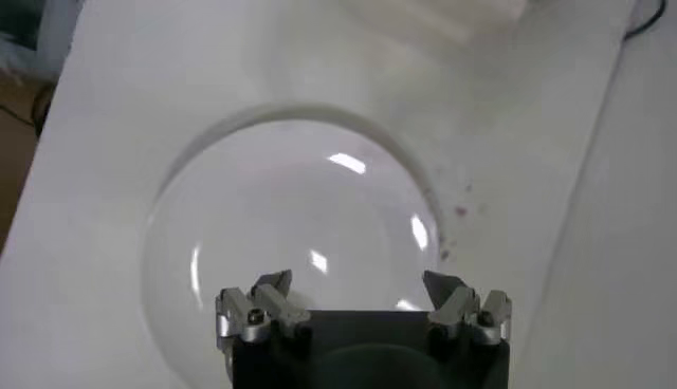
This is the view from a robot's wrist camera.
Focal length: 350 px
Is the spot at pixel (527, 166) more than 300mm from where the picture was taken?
yes
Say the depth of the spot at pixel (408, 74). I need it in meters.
I'd say 0.390m.
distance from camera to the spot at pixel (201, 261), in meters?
The depth is 0.360m.
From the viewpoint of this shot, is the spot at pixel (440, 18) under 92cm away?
yes
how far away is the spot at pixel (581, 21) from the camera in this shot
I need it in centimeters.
42.7cm from the camera.
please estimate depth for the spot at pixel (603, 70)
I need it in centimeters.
43.9cm, roughly.
